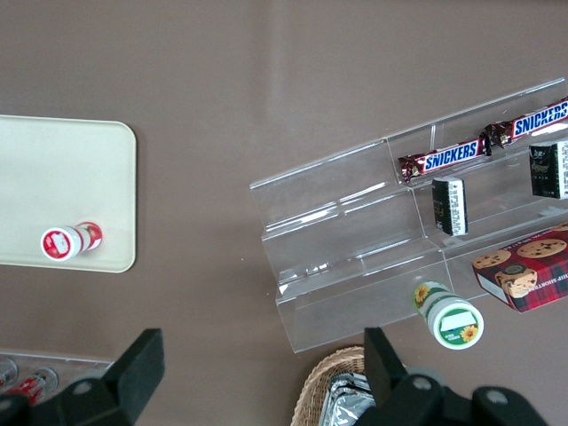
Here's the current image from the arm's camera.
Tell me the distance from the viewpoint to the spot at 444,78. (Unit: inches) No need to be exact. 21 inches
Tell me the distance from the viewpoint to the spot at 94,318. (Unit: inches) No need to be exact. 25 inches
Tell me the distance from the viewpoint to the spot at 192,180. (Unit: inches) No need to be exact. 23 inches
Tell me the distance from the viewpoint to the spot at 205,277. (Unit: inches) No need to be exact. 24 inches
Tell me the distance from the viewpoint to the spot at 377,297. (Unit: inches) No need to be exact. 20 inches
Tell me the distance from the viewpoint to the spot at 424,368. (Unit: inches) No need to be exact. 25 inches
